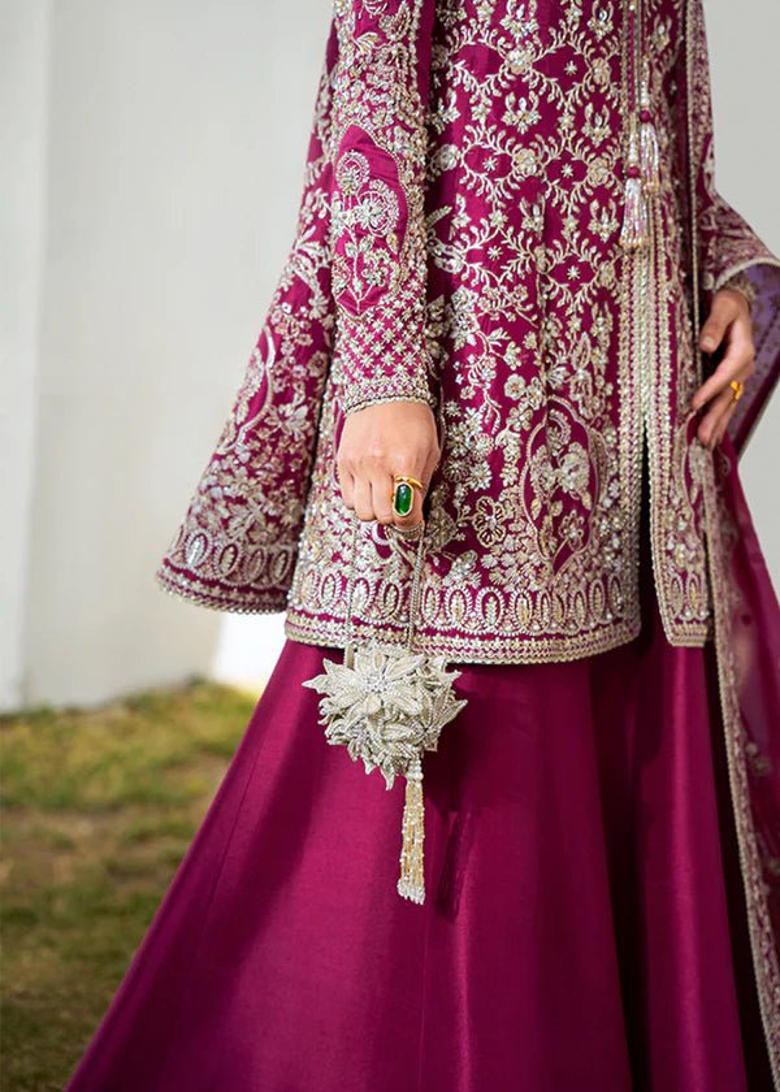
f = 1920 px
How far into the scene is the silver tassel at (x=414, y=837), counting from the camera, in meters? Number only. 1.45
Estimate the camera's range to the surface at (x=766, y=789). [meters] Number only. 1.72
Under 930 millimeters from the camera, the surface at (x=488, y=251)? no
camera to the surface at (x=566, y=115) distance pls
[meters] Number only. 1.51
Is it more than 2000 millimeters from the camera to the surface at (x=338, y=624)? no
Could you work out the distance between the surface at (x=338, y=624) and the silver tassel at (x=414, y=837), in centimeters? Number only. 18
